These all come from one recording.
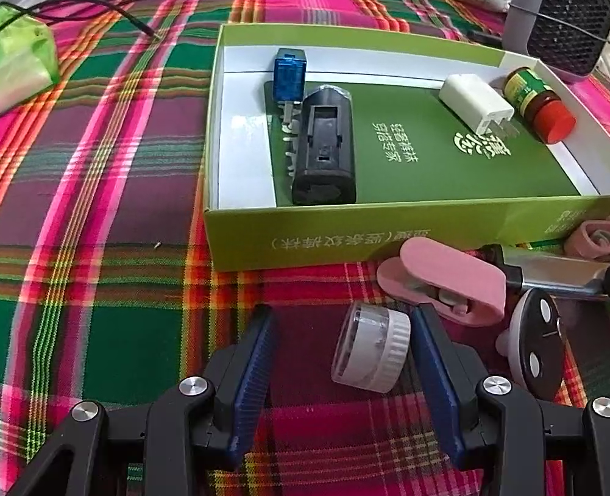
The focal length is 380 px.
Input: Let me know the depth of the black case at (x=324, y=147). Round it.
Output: About 15 cm.
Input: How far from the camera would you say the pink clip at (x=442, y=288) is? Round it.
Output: About 12 cm.
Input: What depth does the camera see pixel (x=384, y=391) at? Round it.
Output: About 11 cm.
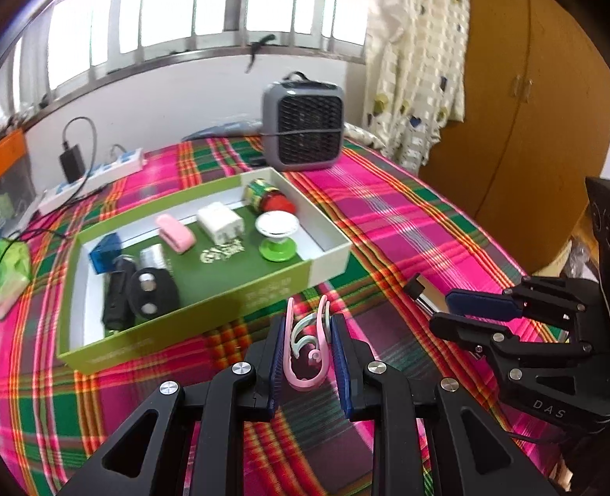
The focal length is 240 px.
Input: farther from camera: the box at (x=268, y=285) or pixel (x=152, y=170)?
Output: Pixel (x=152, y=170).
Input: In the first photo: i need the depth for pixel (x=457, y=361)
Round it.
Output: About 9 cm.
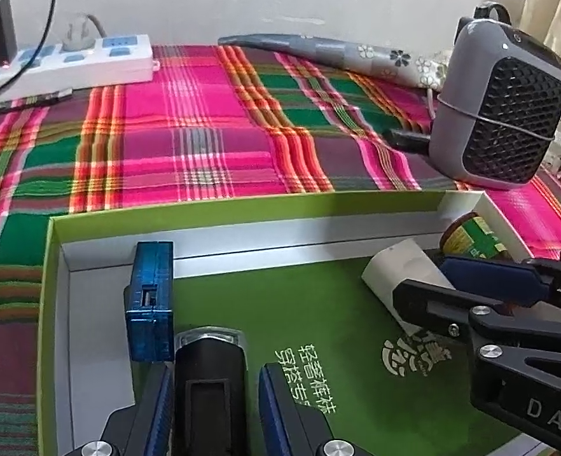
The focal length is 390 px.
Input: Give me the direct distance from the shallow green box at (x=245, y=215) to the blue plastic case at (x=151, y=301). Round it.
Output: About 7 cm.
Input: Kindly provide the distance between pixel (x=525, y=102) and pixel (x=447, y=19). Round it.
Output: About 50 cm.
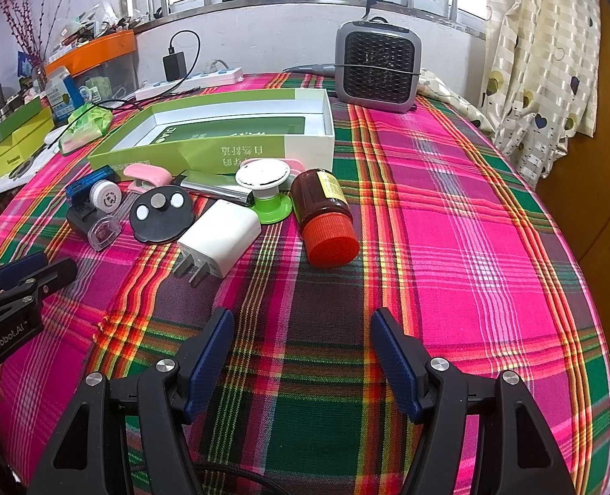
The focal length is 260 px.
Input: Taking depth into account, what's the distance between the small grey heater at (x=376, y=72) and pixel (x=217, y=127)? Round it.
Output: About 22 cm.
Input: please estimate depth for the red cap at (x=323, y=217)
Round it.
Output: About 13 cm.
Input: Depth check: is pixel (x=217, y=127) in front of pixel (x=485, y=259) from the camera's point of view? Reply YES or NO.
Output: NO.
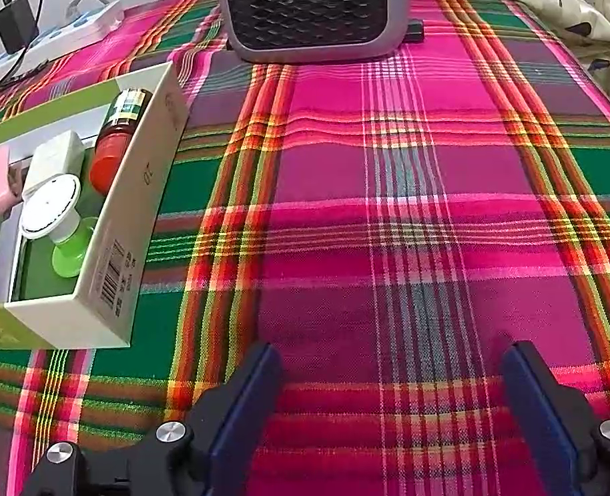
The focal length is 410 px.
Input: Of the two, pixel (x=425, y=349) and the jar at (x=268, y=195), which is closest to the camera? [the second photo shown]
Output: Pixel (x=425, y=349).
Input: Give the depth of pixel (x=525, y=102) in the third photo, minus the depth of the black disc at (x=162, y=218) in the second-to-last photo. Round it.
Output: 9 cm.
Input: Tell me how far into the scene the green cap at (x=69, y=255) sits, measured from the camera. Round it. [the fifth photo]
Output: About 16 cm.
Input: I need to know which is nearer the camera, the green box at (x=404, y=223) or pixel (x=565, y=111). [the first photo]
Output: The green box at (x=404, y=223).
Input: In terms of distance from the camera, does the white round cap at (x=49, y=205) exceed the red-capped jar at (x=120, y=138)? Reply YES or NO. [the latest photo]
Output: NO.
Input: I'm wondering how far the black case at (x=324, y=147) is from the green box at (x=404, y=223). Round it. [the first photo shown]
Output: About 5 cm.
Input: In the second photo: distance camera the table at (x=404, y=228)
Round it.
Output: About 26 cm.
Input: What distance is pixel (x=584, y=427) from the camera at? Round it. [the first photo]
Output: About 6 cm.
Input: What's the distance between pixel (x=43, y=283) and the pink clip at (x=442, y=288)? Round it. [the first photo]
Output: About 16 cm.
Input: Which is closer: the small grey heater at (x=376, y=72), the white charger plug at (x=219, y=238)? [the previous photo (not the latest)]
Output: The white charger plug.
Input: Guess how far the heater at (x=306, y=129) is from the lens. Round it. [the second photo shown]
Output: About 29 cm.
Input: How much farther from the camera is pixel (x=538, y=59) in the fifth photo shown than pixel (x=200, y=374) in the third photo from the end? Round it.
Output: 10 cm.
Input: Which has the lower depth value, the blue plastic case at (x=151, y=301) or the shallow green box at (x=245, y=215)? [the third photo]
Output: The blue plastic case.
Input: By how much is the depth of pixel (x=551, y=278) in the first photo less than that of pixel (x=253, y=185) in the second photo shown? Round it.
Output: 10 cm.
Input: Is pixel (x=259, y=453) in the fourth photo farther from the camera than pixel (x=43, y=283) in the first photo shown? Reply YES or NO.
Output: NO.
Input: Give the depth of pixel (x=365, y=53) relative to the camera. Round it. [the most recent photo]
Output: About 23 cm.
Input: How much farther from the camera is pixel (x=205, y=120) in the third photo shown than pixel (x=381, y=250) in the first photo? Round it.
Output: 14 cm.
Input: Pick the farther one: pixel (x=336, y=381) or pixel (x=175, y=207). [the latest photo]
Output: Pixel (x=175, y=207).
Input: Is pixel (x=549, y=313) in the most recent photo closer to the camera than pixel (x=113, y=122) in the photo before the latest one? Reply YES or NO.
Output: YES.
